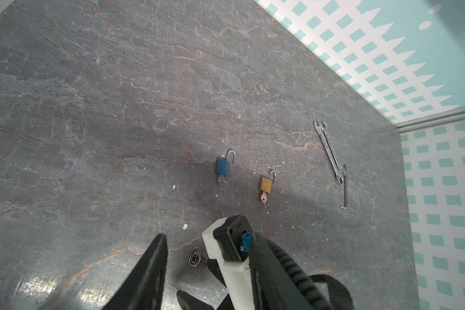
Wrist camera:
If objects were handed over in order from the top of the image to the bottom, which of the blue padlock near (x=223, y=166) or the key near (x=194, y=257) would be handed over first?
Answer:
The blue padlock
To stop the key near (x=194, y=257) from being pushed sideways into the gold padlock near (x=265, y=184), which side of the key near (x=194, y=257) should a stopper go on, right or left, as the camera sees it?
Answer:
Right
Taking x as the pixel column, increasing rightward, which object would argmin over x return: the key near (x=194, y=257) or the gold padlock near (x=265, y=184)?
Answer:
The key
